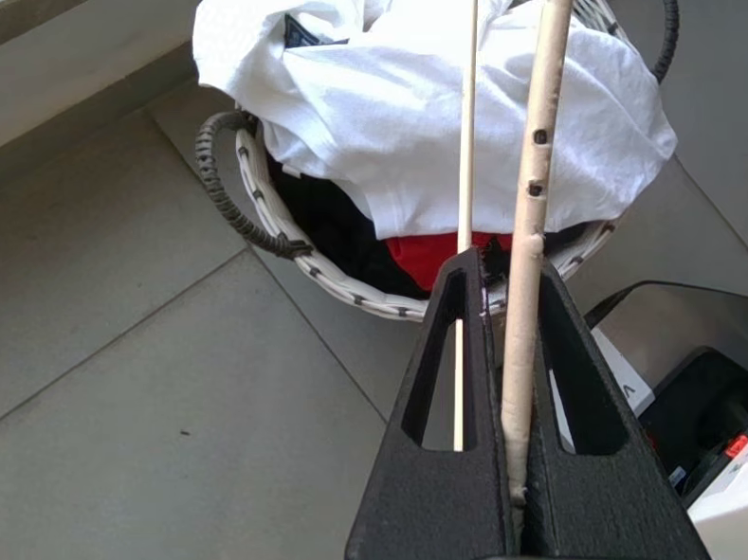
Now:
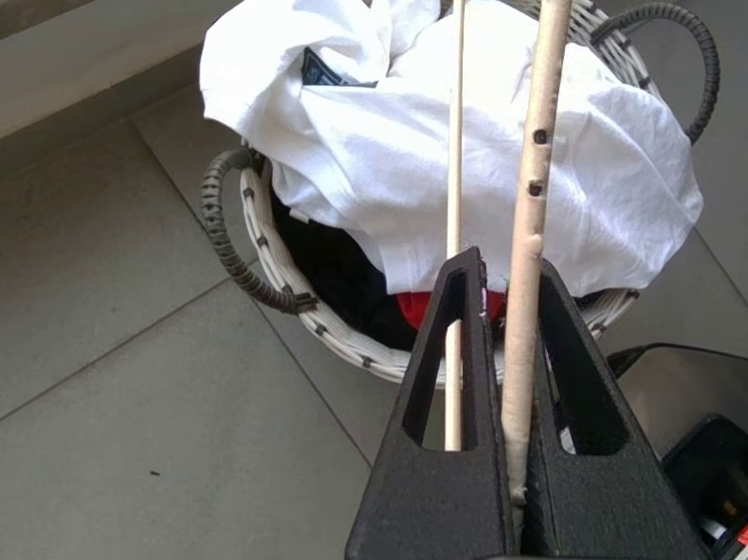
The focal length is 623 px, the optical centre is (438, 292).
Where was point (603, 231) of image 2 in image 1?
[569, 164]
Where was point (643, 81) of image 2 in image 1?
[611, 28]
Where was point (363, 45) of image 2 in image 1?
[338, 8]
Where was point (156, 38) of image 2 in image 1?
[163, 28]
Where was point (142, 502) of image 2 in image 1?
[175, 459]
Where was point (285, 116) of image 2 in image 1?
[270, 77]
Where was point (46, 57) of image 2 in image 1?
[64, 50]
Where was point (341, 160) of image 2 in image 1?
[322, 114]
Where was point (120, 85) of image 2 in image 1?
[134, 75]
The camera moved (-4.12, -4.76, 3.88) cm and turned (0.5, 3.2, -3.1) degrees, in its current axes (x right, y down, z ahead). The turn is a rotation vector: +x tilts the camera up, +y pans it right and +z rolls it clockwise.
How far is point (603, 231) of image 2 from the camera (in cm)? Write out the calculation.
In image 1: (569, 164)
Lens distortion: small
With the camera's turn undone = (569, 164) rotated by (-0.5, -3.2, 3.1) degrees = (539, 177)
Parallax in x = 539 - 603 = -64 px
Pixels from centre = 539 - 438 = 101 px
Depth = (focal length * move right - pixels from centre * move ahead) / parallax = (623 * (-4.12) - 101 * 3.88) / (-64) = (-2566.76 - 391.88) / (-64) = -2958.64 / (-64) = 46.2 cm
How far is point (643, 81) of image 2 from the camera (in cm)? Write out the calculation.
In image 1: (611, 28)
Lens distortion: small
With the camera's turn undone = (611, 28) rotated by (-0.5, -3.2, 3.1) degrees = (587, 47)
Parallax in x = 587 - 643 = -56 px
Pixels from centre = 587 - 438 = 149 px
Depth = (focal length * move right - pixels from centre * move ahead) / parallax = (623 * (-4.12) - 149 * 3.88) / (-56) = (-2566.76 - 578.12) / (-56) = -3144.88 / (-56) = 56.2 cm
